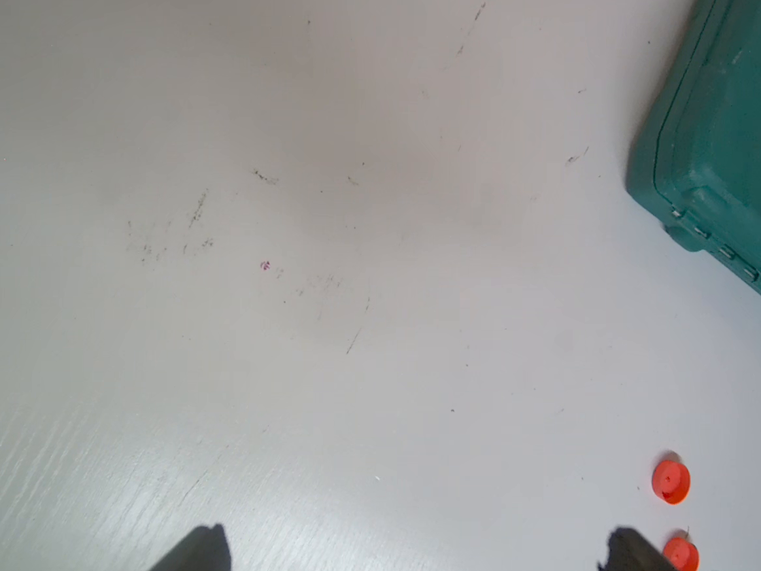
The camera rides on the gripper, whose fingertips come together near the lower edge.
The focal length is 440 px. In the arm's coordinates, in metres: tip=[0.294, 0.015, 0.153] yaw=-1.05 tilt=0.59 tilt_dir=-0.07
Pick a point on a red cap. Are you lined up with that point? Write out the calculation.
Red cap: at (673, 479)
Where the gripper would land: (321, 408)
Gap right in the image: about 0.240 m
Gap up in the image: about -0.063 m
Image right, in the arm's axes = (cos(yaw), sin(yaw)) = (cos(-1.05), sin(-1.05)) = (0.498, -0.867)
Image up, in the arm's axes = (-sin(yaw), cos(yaw)) = (0.867, 0.498)
Move = gap right * image right + gap up * image up = 0.240 * (0.498, -0.867) + (-0.063) * (0.867, 0.498) = (0.065, -0.239) m
Target = tip + move = (0.294, 0.015) + (0.065, -0.239) = (0.359, -0.224) m
Length of the move = sqrt(0.065^2 + (-0.239)^2) = 0.248 m
Lined up (within 0.02 m)? 0.248 >= 0.02, so no
